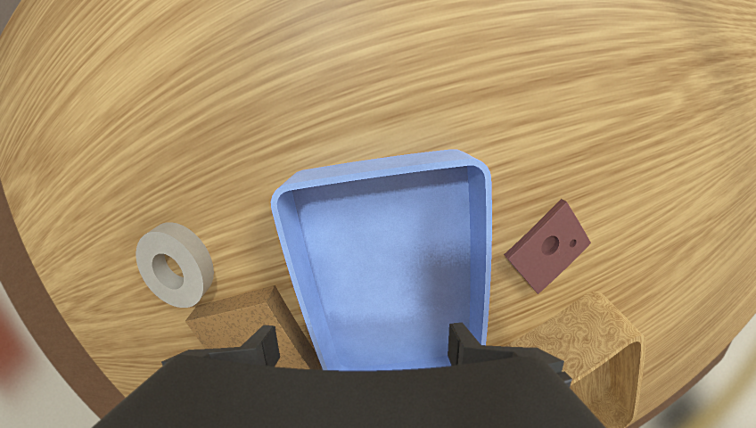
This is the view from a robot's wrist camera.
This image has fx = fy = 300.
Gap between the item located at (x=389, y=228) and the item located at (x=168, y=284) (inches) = 3.1
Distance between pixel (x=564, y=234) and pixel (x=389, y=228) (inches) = 5.3
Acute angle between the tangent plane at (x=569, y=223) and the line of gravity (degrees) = 90
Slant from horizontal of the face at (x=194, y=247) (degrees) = 90
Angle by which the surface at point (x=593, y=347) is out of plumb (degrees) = 0
